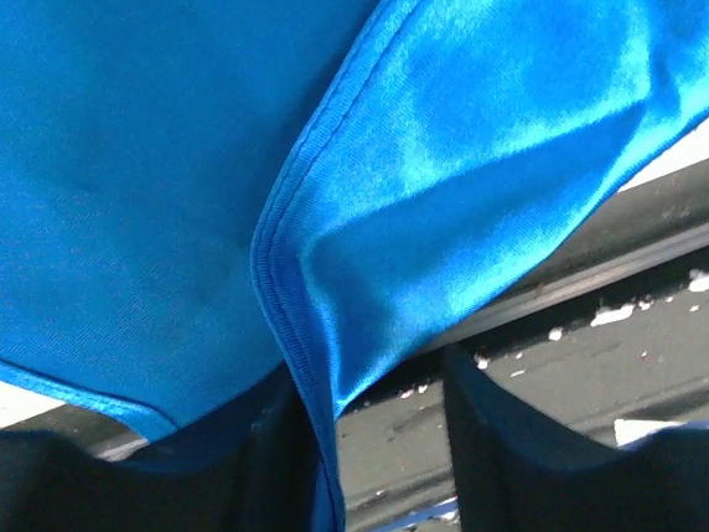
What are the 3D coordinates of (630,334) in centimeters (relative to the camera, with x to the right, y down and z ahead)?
(7.8, 1.9, 14.6)

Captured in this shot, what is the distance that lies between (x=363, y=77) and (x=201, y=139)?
0.04 m

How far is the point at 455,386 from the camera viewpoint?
4.23 inches

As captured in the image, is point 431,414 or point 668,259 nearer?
point 668,259

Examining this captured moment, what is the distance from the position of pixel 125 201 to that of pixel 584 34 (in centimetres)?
9.8

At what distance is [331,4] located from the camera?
9.8 cm

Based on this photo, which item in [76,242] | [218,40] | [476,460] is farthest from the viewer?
[76,242]

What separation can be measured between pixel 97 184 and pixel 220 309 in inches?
1.55

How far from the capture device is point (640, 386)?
15.7 centimetres

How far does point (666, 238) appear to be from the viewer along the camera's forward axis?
13.4cm

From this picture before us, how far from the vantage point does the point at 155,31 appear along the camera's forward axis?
10.0cm

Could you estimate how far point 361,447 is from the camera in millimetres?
166

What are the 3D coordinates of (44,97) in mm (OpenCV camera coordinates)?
(-59, -32, 105)

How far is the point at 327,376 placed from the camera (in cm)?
13.2

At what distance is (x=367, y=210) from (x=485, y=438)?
0.184 feet

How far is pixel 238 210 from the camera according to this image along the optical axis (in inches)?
4.70

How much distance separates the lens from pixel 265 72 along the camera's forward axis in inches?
4.10

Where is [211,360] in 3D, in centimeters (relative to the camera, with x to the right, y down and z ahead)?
(-3.8, 2.5, 14.3)

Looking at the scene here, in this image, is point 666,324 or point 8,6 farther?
point 666,324

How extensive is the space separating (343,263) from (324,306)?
0.01m

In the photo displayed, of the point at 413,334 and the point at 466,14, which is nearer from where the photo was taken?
the point at 466,14

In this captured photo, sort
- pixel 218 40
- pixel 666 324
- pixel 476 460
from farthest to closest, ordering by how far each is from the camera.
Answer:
pixel 666 324 → pixel 218 40 → pixel 476 460
